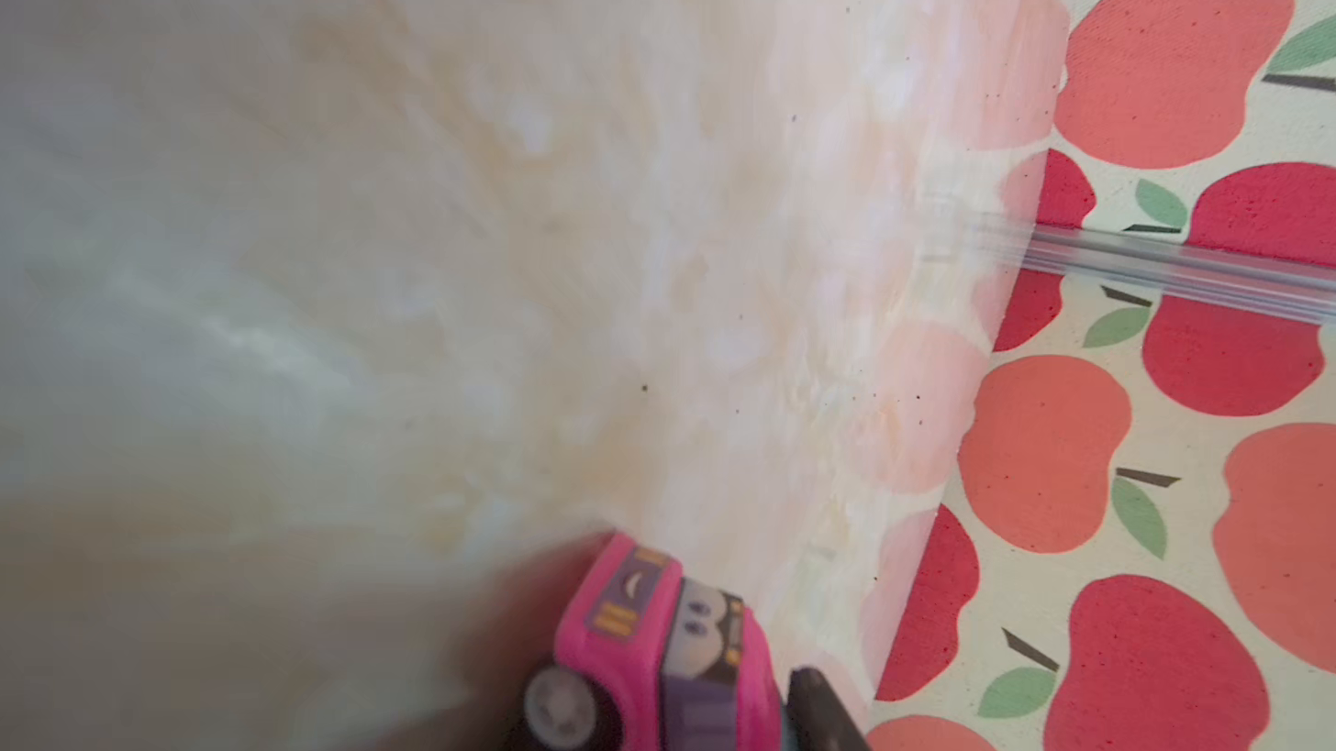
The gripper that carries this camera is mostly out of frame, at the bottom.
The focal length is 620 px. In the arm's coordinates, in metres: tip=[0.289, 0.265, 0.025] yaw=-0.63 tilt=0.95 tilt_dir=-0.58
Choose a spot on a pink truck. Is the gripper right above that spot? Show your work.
Pink truck: pixel (654, 701)
Spot straight below the gripper: (592, 649)
Gap right in the image ≈ -0.013 m, after correcting for the viewing angle (in raw pixels, the point is right of the landing spot)
Gap up in the image ≈ 0.020 m, after correcting for the viewing angle (in raw pixels, the point is below the landing spot)
Image right, in the arm's axes = (cos(yaw), sin(yaw)) = (cos(-0.63), sin(-0.63)) = (0.808, -0.589)
Image up, in the arm's axes = (-sin(yaw), cos(yaw)) = (0.589, 0.808)
Move = gap right * image right + gap up * image up = -0.013 * (0.808, -0.589) + 0.020 * (0.589, 0.808) = (0.001, 0.024) m
Target = tip + move = (0.289, 0.265) + (0.001, 0.024) = (0.290, 0.289) m
Distance to move = sqrt(0.001^2 + 0.024^2) = 0.024 m
Lined up (within 0.02 m)? 0.024 >= 0.02, so no
